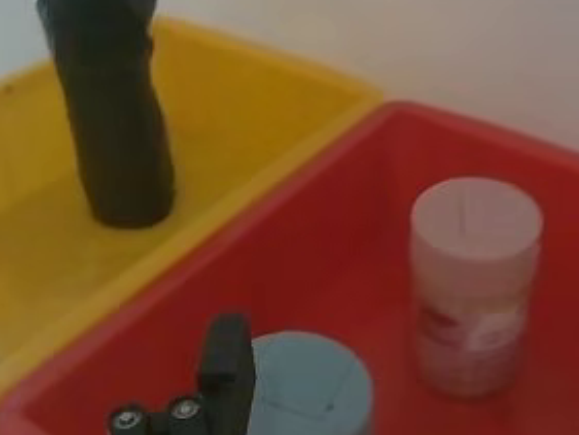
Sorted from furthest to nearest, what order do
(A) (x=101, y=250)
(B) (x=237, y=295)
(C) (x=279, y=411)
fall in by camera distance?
(A) (x=101, y=250)
(B) (x=237, y=295)
(C) (x=279, y=411)

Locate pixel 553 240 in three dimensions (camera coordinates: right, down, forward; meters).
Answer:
(0.130, 0.011, 0.390)

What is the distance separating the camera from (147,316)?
1.070 ft

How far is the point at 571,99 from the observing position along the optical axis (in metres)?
0.404

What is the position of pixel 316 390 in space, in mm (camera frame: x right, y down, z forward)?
(9, 55, 265)

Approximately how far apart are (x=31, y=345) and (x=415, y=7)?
0.865 ft

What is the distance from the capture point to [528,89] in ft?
1.375

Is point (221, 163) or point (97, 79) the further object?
point (221, 163)

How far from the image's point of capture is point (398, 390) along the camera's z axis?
1.210ft

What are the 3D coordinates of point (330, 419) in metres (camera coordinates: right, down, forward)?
(0.013, 0.062, 0.258)

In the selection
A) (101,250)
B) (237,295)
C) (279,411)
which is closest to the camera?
(279,411)

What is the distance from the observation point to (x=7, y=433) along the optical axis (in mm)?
280

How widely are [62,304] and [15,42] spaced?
0.326 metres

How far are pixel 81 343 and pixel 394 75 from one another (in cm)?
24.7

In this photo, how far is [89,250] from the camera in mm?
469

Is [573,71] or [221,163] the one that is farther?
[221,163]

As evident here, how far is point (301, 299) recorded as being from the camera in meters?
0.413

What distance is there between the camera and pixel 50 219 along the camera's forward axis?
49.3 centimetres

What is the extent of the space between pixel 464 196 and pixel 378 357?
0.091 meters

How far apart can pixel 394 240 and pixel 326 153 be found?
73mm

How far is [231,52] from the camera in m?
0.492

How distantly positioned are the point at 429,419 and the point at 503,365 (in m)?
0.040
